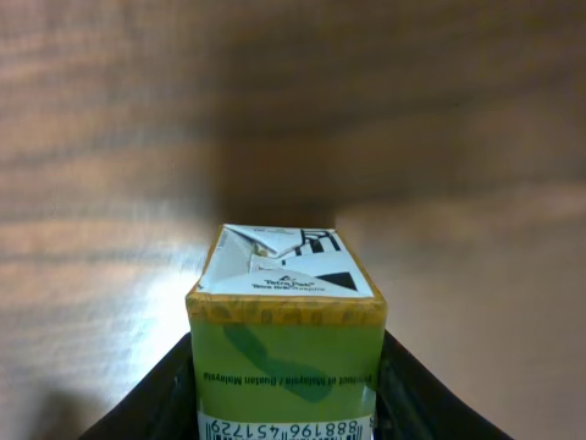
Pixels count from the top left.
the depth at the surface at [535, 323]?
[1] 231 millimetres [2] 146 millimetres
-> 2
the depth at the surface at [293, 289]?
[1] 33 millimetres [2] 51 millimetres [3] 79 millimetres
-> 3
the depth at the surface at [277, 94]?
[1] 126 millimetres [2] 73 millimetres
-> 1
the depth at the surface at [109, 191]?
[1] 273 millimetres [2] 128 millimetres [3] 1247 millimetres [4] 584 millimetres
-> 2
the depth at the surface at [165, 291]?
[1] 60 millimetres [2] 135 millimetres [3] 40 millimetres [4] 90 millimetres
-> 2
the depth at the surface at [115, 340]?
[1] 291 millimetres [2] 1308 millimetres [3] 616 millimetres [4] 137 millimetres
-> 4
